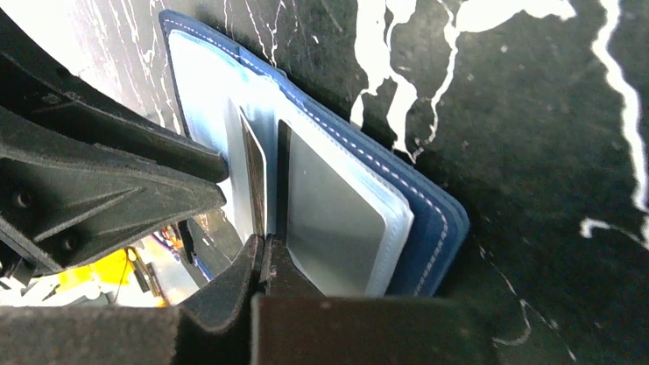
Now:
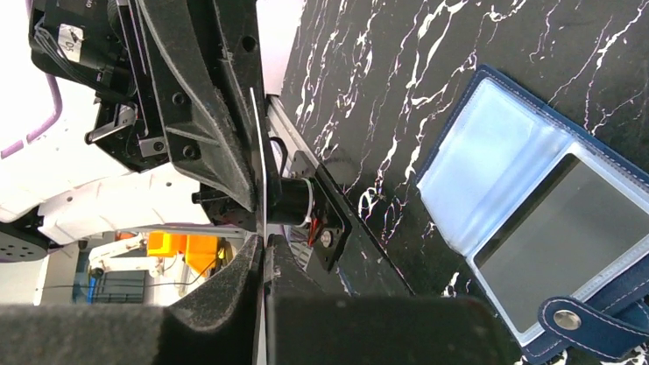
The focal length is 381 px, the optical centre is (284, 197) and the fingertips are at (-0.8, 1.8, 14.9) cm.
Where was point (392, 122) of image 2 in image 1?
[147, 89]
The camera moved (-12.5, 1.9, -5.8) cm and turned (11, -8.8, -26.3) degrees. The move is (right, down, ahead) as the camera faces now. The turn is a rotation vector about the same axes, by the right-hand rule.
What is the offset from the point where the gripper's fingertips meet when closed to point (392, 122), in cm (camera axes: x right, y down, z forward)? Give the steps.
In image 1: (147, 89)
Lens distortion: small
Without the rotation = (147, 89) rotated by (-11, 8.8, 26.3) degrees = (254, 132)
Disparity in x = 254 − 392 = -138 px
Pixels from centre = 254 − 284 = -30 px
Depth = (focal length × move right − pixels from centre × move ahead) / disparity = (381 × (-12.5) − (-30) × (-5.8)) / (-138) = (-4762.5 − 174) / (-138) = -4936.5 / (-138) = 35.8 cm
Right of the camera = (x − centre x) × depth / focal length = (392 − 284) × 35.8 / 381 = 10.1 cm
Down from the camera = (y − centre y) × depth / focal length = (122 − 197) × 35.8 / 381 = -7.0 cm
Offset = (right, down, depth) − fingertips = (10.1, -7.0, 35.8) − (-0.8, 1.8, 14.9) = (10.9, -8.8, 20.9) cm
Is that point where the fingertips would close? no
